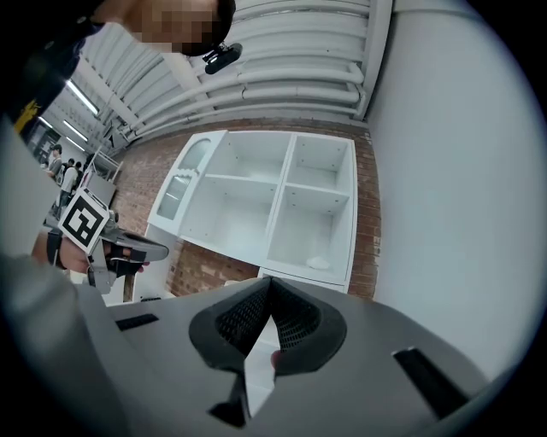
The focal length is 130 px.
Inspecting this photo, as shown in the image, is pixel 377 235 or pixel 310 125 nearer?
pixel 377 235

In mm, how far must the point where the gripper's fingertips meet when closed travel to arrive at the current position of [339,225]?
510

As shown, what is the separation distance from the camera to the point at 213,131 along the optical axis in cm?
121.6

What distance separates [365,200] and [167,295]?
57.70 inches

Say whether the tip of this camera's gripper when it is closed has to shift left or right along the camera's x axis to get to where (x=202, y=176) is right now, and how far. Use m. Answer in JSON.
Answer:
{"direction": "left", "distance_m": 0.345}

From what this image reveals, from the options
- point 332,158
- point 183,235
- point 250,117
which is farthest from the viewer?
point 250,117

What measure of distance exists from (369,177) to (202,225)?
1.12m

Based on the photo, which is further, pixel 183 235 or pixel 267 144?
pixel 267 144

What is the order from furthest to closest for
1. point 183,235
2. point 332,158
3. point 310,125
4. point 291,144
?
1. point 310,125
2. point 332,158
3. point 291,144
4. point 183,235

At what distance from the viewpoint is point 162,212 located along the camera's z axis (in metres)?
0.56

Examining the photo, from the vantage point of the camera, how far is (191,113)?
1178mm

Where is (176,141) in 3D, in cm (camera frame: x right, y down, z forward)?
(-127.7, -99.2, 132.8)

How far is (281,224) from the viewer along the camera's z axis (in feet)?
1.90

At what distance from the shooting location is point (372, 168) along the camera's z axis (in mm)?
793

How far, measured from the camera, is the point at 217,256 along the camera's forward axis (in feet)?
2.52

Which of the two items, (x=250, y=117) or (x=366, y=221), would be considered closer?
(x=366, y=221)

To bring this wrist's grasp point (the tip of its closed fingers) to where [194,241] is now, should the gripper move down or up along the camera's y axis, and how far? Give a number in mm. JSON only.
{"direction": "down", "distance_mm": 55}

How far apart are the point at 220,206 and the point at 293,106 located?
105.7 centimetres

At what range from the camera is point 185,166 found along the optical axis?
63.6cm

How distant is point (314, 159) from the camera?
70.7cm

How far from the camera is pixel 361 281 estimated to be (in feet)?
1.96

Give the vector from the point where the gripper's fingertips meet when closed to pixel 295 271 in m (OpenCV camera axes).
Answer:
(0.078, 0.128, 0.290)

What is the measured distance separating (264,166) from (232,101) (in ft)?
2.77

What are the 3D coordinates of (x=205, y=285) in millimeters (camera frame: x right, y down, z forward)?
(-437, 448, 721)

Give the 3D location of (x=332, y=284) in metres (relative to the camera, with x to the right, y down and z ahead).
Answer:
(0.190, 0.219, 0.364)

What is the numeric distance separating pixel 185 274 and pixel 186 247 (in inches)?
7.73

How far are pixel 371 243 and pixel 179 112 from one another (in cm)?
227.5
